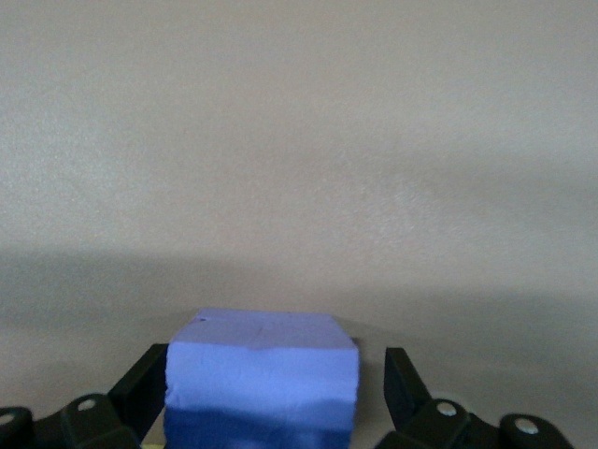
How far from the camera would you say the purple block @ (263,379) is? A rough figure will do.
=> 11 cm
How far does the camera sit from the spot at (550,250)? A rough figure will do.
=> 18 cm
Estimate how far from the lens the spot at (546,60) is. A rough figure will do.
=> 18 cm
